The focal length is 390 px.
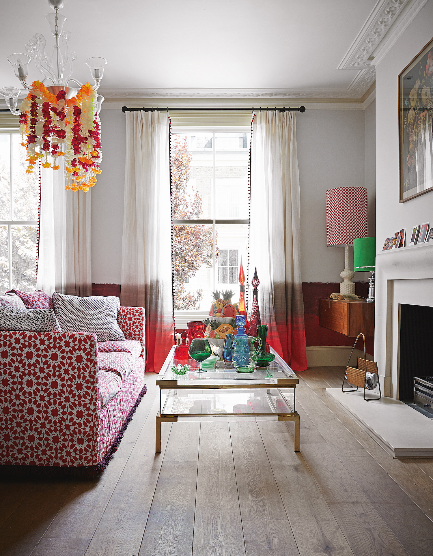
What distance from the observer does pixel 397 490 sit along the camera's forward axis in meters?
1.80

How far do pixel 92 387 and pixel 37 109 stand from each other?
1.59 m

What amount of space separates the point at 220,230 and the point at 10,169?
2515mm

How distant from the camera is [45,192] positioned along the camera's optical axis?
424 cm

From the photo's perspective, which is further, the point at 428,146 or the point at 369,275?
the point at 369,275

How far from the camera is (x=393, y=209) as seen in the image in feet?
10.2

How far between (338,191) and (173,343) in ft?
7.75

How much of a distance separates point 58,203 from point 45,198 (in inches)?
6.1

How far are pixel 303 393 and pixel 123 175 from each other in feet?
9.81

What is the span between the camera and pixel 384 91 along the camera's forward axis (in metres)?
3.27

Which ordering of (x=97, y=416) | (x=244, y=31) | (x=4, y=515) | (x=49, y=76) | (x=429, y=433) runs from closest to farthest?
(x=4, y=515) < (x=97, y=416) < (x=429, y=433) < (x=244, y=31) < (x=49, y=76)

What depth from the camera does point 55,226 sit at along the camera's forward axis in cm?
423

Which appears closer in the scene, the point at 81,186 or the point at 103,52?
the point at 81,186

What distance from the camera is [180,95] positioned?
4.32m

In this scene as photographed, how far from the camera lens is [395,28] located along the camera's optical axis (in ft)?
9.79

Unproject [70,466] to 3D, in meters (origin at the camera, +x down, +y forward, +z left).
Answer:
(0.94, 1.93, 0.73)

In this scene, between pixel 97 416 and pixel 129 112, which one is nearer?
pixel 97 416

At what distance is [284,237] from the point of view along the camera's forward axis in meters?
4.27

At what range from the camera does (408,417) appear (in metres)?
2.62

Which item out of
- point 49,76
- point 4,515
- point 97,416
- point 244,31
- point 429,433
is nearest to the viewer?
point 4,515

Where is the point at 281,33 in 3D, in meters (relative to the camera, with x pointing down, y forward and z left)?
(-2.03, 3.21, -0.53)

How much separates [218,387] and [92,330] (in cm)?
144

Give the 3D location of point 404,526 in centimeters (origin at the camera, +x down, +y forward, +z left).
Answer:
(99, 154, -75)
